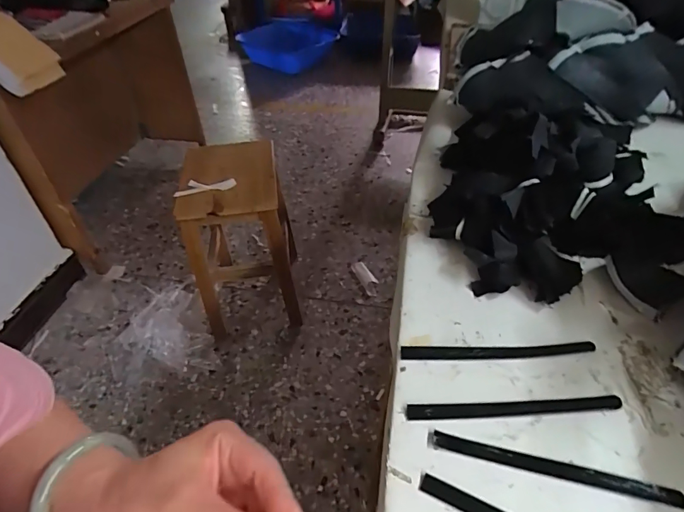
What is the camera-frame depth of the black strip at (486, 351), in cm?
40.7
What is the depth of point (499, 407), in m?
0.37
